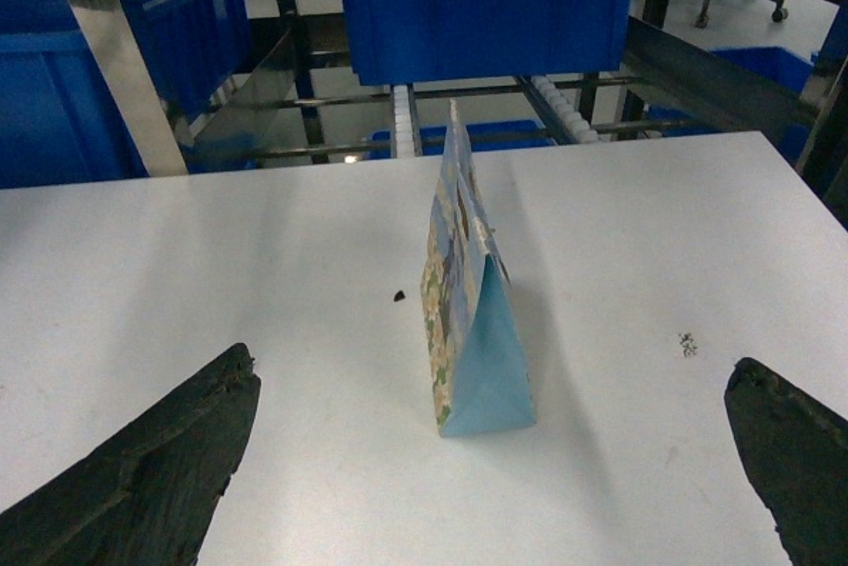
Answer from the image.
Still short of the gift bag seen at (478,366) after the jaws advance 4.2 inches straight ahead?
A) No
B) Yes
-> B) Yes
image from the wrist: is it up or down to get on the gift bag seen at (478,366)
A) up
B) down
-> B) down
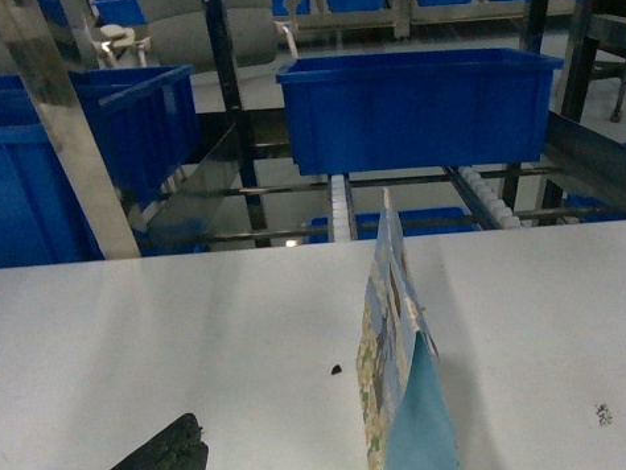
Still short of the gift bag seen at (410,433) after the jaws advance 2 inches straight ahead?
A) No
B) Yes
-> B) Yes
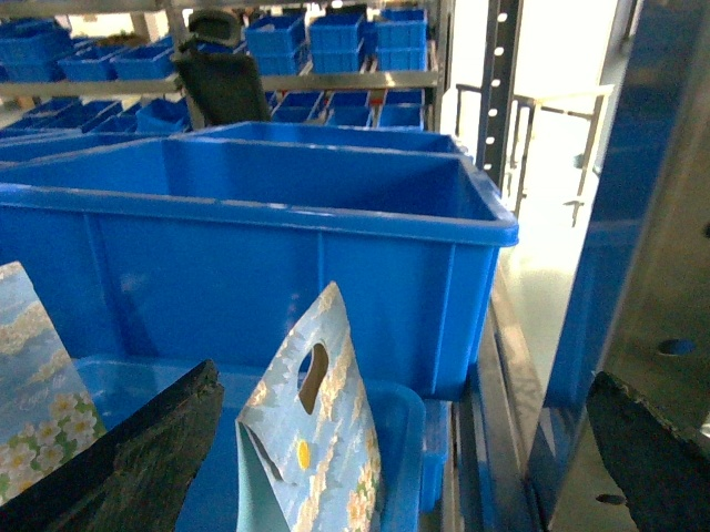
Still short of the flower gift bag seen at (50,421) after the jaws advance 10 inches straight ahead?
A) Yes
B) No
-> B) No
